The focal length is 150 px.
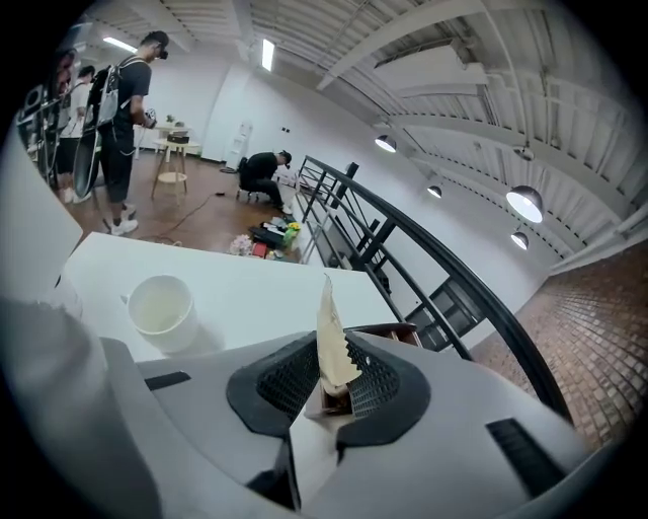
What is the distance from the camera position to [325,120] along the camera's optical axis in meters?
3.247

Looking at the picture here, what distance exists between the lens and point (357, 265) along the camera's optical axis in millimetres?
1044

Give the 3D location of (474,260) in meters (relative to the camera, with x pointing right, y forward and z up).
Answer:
(4.450, 3.745, -0.060)

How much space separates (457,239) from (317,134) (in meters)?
5.399

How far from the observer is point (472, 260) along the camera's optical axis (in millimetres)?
3807

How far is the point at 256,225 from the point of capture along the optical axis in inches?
74.32

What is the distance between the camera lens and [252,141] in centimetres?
313.5

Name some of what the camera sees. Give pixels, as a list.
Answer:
- slim pale toothbrush (330, 330)

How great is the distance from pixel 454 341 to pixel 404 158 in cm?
577.5

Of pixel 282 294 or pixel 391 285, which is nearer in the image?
pixel 282 294

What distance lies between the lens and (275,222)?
2.059 meters

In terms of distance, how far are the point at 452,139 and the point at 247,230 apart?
4.407 meters

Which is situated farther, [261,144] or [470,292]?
[261,144]

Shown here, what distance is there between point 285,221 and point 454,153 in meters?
4.448

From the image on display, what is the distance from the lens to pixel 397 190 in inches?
203.37

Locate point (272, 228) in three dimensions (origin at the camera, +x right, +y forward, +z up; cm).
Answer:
(-75.0, 187.0, 37.8)

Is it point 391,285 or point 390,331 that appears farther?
point 391,285

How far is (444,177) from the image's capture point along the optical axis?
4.671 m
